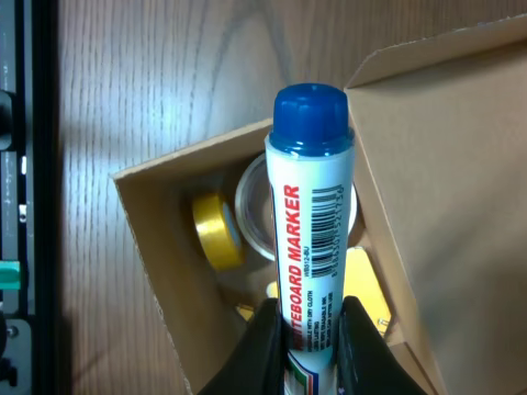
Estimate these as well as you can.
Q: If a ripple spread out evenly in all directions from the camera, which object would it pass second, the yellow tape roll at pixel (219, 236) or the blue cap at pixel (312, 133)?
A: the yellow tape roll
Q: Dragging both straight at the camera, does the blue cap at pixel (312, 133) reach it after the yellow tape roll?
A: no
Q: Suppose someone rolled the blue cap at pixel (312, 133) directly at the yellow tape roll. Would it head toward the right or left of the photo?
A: left
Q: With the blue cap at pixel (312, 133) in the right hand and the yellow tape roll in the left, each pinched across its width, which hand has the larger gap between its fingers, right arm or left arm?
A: left arm
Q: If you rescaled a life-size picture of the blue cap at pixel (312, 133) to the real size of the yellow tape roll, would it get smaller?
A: no
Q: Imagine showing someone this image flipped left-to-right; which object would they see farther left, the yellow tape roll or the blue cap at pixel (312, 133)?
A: the blue cap
